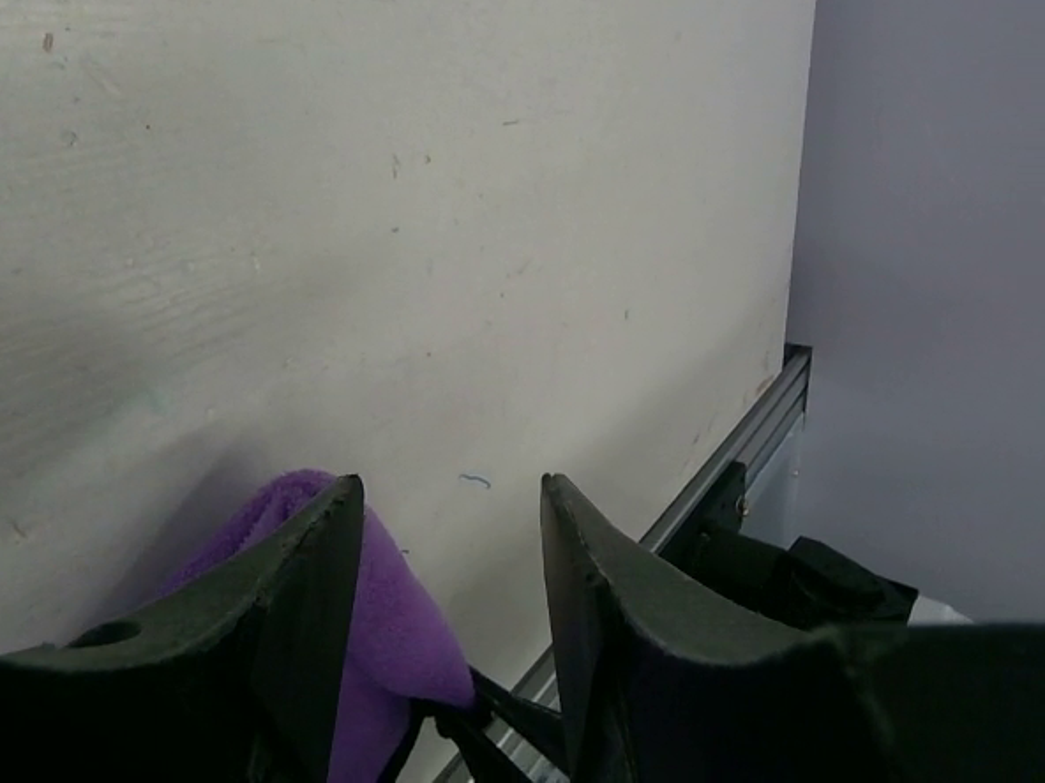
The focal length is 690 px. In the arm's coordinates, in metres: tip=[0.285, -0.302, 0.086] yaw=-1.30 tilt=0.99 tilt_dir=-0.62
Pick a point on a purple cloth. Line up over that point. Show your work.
Purple cloth: pixel (403, 651)
Spot straight below the gripper: (250, 400)
Offset right in the picture ≈ 0.030 m
Offset up in the picture ≈ -0.088 m
Picture right, in the arm's axes = (cos(yaw), sin(yaw)) = (cos(-1.30), sin(-1.30)) = (0.267, -0.964)
Picture up, in the arm's axes = (-sin(yaw), cos(yaw)) = (0.964, 0.267)
Move = offset right × picture right + offset up × picture up = 0.030 × (0.267, -0.964) + (-0.088) × (0.964, 0.267) = (-0.077, -0.052) m
Goal = tip + move = (0.285, -0.302) + (-0.077, -0.052) = (0.208, -0.354) m
Length of the move = √((-0.077)² + (-0.052)²) = 0.093 m
Lined up to begin with (within 0.02 m)? 0.093 ≥ 0.02, so no
